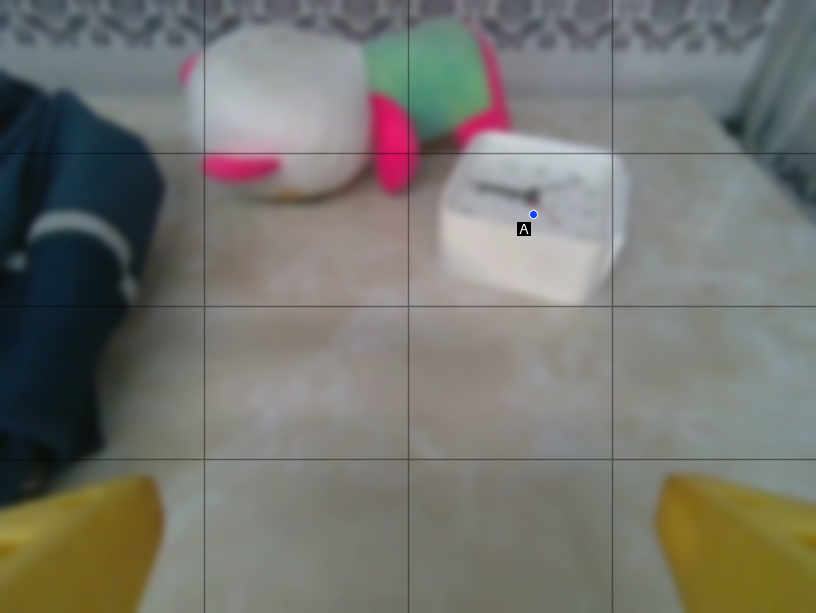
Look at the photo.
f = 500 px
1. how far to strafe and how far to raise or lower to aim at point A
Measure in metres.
Right: 0.063 m and up: 0.007 m
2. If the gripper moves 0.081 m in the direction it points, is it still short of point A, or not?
Yes
